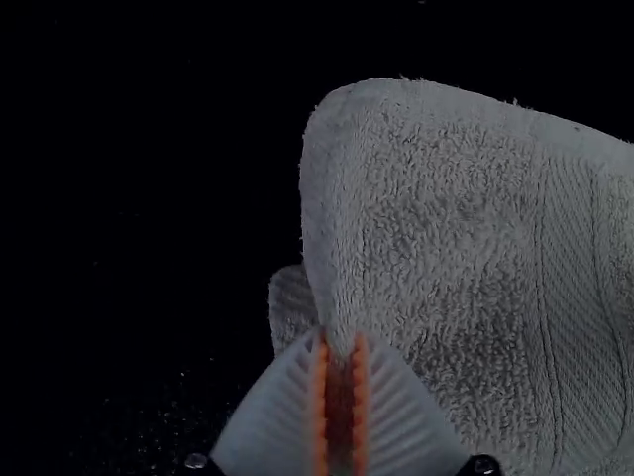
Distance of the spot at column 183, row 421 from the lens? 6.0 in
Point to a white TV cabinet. Not in view
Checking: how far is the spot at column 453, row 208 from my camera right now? 5.9 in
